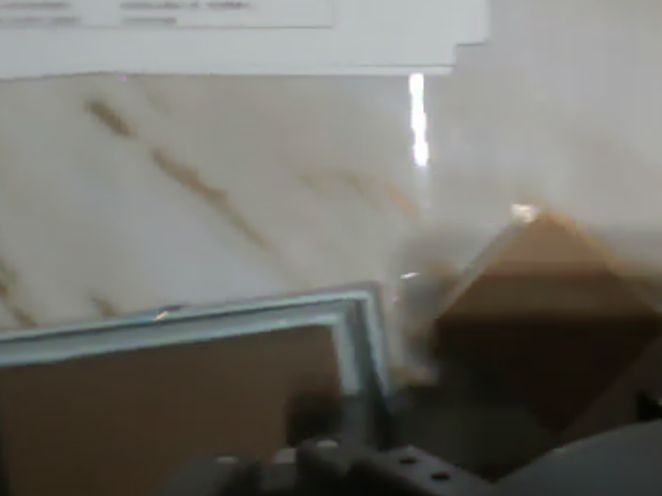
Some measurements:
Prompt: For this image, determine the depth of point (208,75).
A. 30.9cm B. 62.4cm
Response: A

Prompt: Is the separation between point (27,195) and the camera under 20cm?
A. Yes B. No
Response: B

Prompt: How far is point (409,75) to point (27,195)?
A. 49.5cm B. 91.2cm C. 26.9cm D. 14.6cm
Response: D

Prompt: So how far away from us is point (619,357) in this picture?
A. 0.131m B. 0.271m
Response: B

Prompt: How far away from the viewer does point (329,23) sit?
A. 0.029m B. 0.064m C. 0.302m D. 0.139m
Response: C

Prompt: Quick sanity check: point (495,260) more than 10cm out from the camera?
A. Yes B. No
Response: A

